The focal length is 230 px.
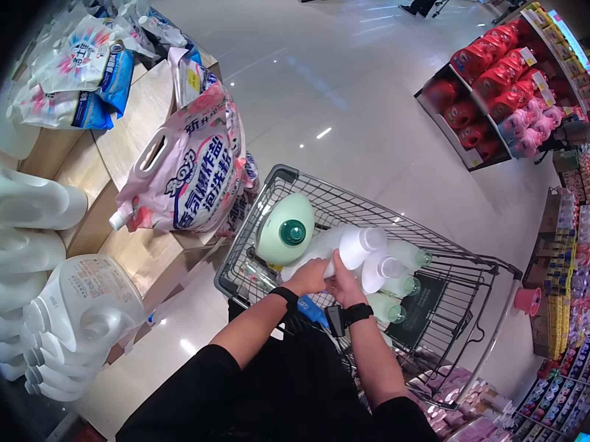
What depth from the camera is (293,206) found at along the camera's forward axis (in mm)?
582

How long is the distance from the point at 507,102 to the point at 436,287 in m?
1.55

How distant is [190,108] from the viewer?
1.119ft

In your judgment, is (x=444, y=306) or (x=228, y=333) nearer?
(x=228, y=333)

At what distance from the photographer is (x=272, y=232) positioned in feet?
1.86

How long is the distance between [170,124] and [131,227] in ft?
0.71

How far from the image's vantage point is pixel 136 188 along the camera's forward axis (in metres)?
0.34

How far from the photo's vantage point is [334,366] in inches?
25.13

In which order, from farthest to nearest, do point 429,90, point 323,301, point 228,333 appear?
1. point 429,90
2. point 323,301
3. point 228,333

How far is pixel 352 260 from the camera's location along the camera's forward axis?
1.808 ft

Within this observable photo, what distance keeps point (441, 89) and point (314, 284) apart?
1771 mm

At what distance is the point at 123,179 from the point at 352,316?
1.784 feet

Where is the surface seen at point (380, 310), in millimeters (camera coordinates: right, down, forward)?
(261, 279, 630)

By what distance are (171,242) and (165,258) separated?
4.3 centimetres

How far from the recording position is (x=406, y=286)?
0.61m

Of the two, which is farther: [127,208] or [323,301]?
[323,301]

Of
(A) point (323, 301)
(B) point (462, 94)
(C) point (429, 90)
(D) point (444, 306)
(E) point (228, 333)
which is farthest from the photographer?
(C) point (429, 90)

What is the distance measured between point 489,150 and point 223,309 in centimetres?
235.0

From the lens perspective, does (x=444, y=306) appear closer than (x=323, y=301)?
Yes

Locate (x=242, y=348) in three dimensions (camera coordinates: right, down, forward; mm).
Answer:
(-87, 199, 312)

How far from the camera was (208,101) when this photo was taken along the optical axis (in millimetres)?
361

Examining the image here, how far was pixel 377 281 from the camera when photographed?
59.1 centimetres

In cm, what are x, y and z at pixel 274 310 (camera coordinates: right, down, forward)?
(-4.1, 16.7, 40.4)
